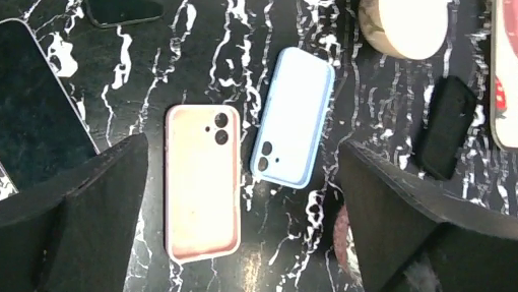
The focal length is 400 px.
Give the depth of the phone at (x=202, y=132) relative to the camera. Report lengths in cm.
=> 40.5 centimeters.
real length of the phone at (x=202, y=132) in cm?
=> 15.4 centimeters.
